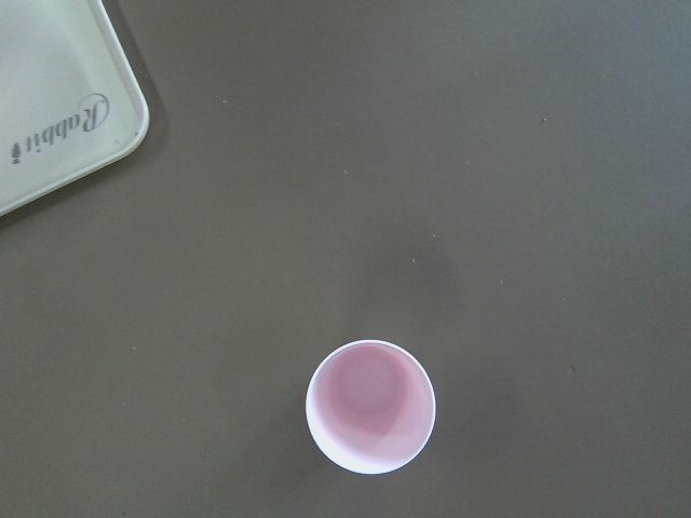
Measured point to point, the point at (451, 183) and the white tray @ (54, 97) are 32.2 cm apart.
In the real scene, the point at (229, 219) and the point at (183, 133) are separated by 8.0 cm, point to point.
From where the picture was taken, the point at (451, 183) is about 39.4 cm away.
The point at (270, 230) and the point at (217, 335) sit about 9.0 cm from each other.
